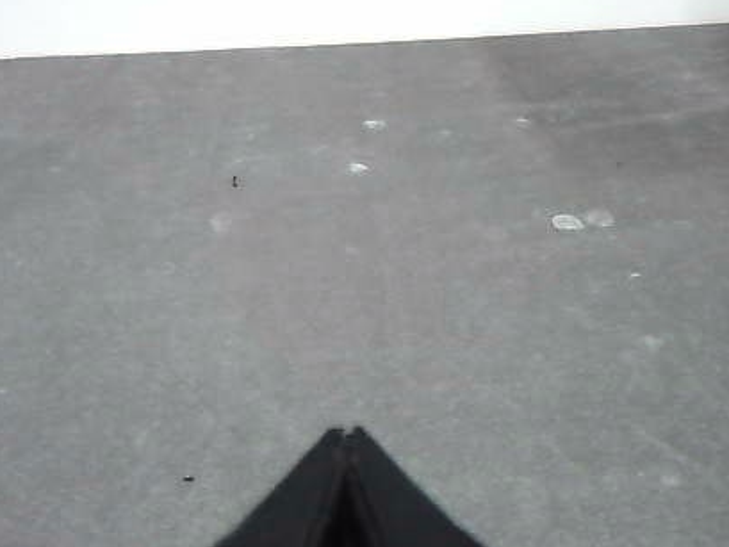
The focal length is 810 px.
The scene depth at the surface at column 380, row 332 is 0.358m.
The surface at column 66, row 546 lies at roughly 0.261m from the camera.
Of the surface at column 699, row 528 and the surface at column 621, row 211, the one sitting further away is the surface at column 621, row 211.
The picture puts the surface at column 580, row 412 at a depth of 0.312m.
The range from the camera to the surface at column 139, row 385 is 0.329m.
